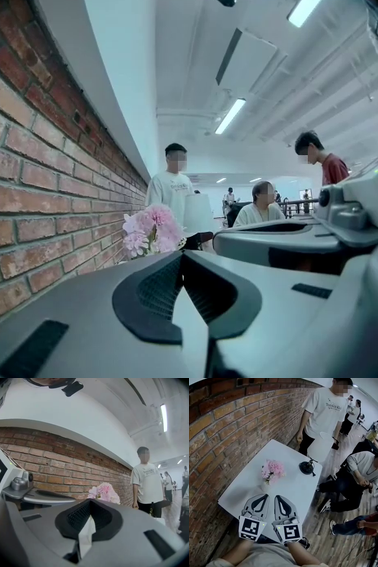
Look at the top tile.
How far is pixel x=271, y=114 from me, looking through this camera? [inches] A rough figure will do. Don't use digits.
One hundred four inches
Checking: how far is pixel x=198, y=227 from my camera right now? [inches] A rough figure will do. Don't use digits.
Twenty inches
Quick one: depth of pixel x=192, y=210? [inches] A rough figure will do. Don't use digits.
Twenty-two inches
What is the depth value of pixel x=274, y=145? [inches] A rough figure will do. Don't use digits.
One hundred fifty-six inches
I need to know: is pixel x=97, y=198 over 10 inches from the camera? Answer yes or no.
Yes
